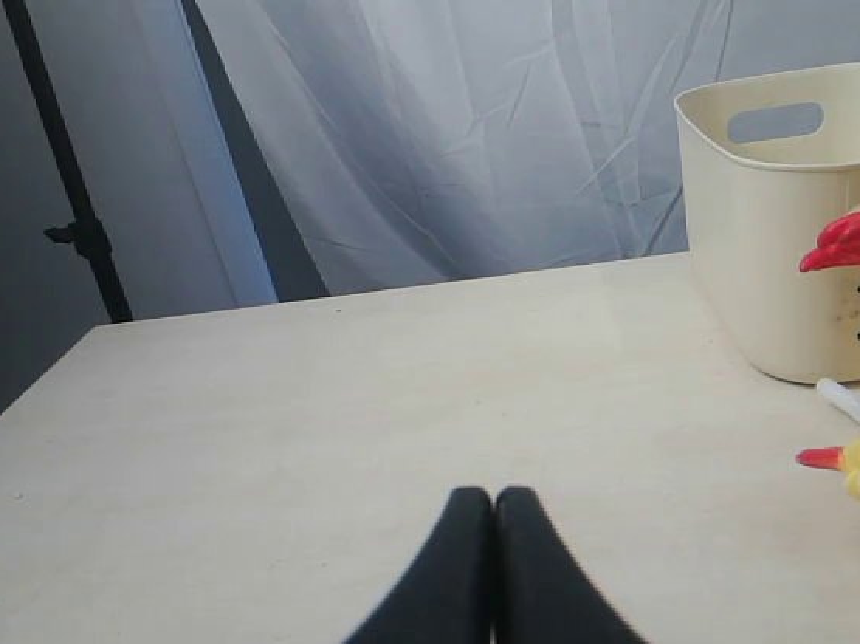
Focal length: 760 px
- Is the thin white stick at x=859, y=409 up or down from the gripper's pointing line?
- down
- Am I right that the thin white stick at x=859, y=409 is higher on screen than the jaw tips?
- yes
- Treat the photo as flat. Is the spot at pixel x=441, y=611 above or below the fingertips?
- below
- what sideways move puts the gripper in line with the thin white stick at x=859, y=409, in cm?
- right 21.2 centimeters
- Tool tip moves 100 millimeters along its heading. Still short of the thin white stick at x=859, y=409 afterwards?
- yes
